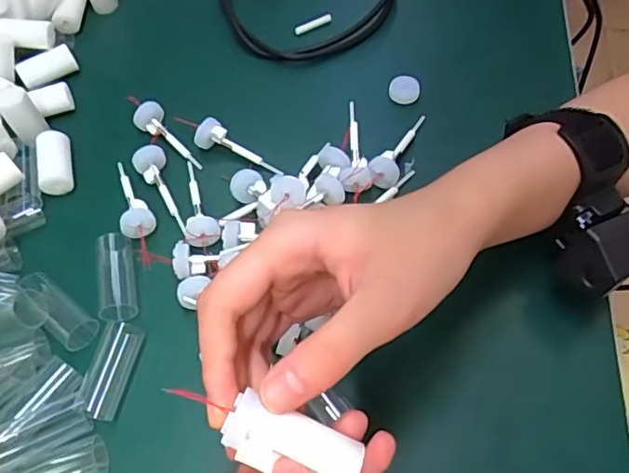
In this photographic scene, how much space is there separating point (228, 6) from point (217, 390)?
33.3 cm

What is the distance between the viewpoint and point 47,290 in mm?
323

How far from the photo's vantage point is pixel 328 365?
19.2 cm

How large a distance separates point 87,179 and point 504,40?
33.0 cm

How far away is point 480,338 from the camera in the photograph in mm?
298

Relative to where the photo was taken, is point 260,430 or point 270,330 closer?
point 260,430

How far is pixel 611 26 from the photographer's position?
5.011 feet

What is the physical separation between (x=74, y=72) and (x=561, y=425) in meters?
0.403

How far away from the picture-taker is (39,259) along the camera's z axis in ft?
1.152

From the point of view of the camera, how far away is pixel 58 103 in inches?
15.80

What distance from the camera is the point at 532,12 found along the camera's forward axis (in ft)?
1.506

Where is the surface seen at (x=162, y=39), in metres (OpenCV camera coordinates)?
(-0.132, -0.171, 0.492)

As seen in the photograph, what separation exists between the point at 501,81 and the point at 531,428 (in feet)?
0.831

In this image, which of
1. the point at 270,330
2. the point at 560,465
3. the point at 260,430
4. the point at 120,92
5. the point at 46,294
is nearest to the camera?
the point at 260,430

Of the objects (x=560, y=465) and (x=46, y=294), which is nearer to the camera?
(x=560, y=465)

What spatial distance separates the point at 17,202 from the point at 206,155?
0.399 feet

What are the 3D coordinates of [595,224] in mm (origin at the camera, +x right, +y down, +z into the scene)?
(145, -6, 292)

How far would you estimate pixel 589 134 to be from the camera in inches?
11.41

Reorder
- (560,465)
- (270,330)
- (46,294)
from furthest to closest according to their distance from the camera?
(46,294) > (560,465) > (270,330)

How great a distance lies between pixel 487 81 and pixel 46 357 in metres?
0.346

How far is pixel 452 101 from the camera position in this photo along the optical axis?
0.411 metres

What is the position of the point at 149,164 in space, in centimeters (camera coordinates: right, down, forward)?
(-10.8, -4.7, 37.2)

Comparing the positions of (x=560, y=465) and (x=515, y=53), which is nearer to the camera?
(x=560, y=465)
